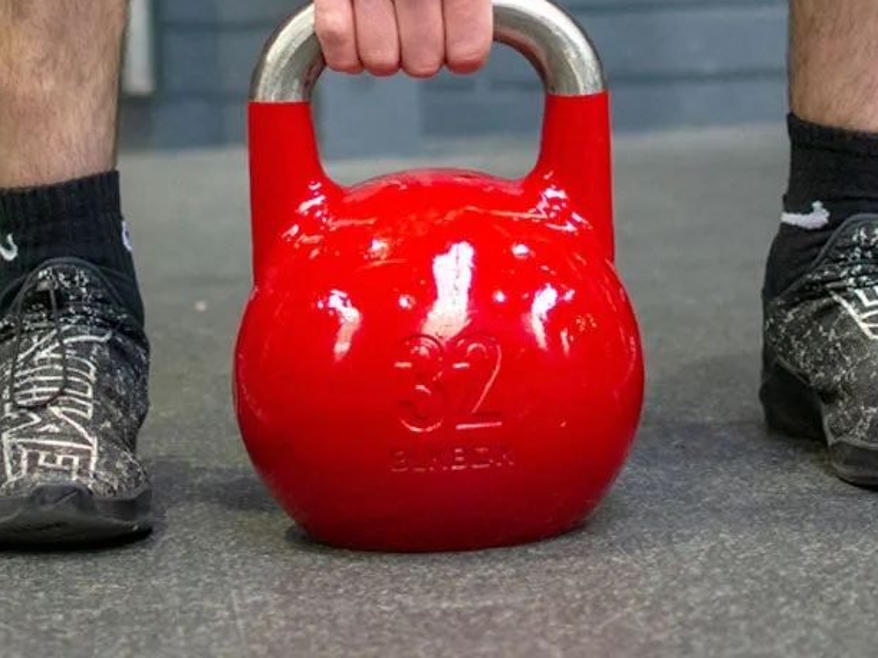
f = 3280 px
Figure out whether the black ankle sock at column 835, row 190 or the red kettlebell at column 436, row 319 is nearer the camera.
The red kettlebell
